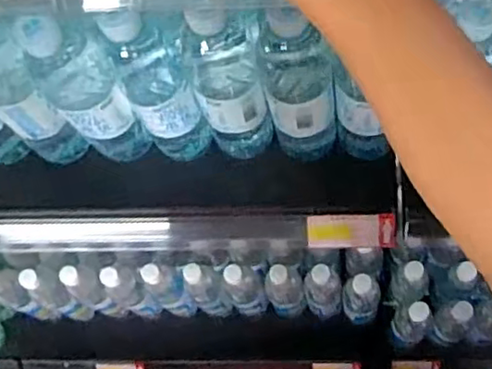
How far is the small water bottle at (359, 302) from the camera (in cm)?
106.1
